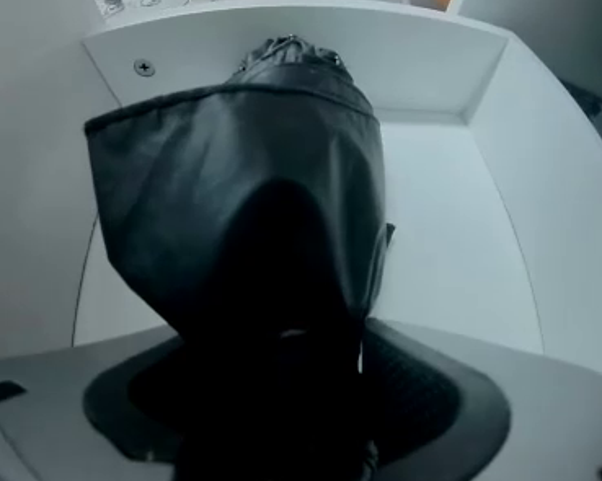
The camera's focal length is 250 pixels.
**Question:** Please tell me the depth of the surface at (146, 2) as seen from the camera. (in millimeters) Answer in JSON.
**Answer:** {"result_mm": 1329}

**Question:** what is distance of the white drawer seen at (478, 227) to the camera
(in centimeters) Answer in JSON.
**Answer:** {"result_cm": 14.4}

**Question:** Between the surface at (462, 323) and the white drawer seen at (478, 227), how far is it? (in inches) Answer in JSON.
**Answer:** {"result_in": 2.5}

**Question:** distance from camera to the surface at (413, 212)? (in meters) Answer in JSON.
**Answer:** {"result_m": 0.145}

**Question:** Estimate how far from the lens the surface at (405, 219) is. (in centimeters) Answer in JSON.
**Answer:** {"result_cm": 14.3}

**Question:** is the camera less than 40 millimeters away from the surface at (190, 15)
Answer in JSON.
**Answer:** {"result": false}

